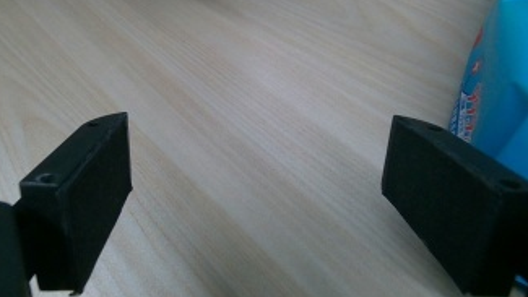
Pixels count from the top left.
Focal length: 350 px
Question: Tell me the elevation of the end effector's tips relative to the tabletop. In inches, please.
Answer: The tips are 1.7 inches up.

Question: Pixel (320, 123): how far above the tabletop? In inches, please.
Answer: Its height is 0.0 inches.

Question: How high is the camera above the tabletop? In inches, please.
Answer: It's 5.5 inches up.

